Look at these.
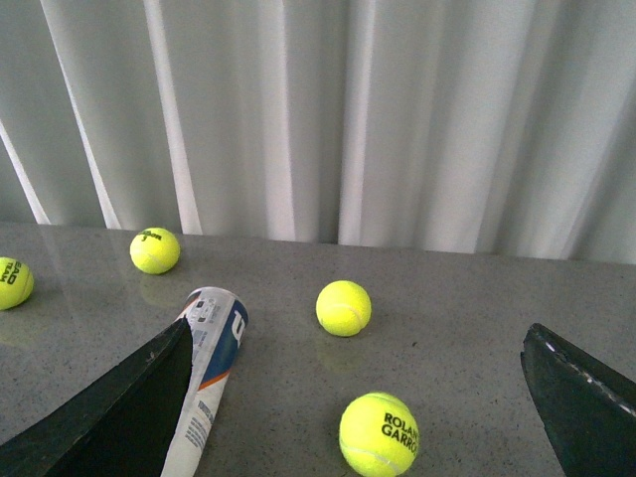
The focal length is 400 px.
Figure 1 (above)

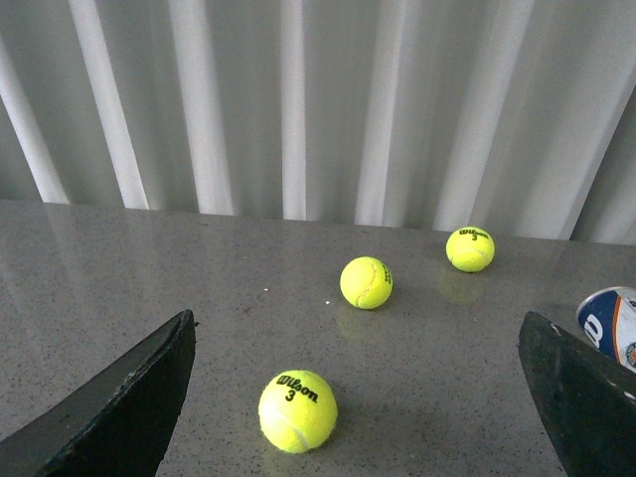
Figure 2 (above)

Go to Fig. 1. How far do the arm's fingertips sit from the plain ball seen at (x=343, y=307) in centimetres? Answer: 35.8 cm.
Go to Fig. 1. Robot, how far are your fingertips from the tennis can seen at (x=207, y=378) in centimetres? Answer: 30.3 cm.
